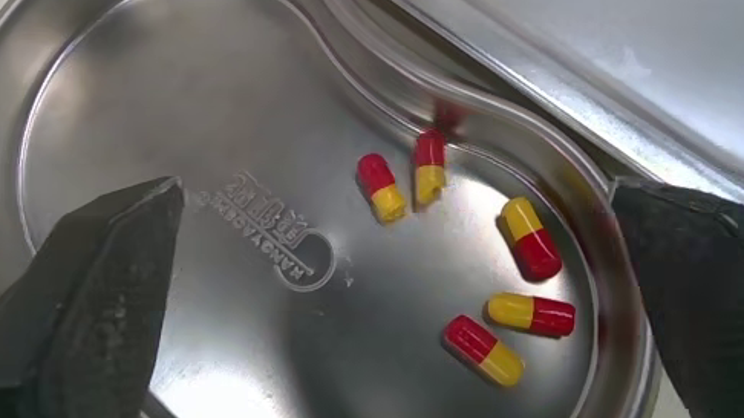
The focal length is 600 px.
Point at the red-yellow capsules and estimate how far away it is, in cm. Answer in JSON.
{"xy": [525, 238], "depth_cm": 14.0}
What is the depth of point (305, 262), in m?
0.149
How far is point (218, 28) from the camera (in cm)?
17.2
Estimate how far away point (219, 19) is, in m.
0.172
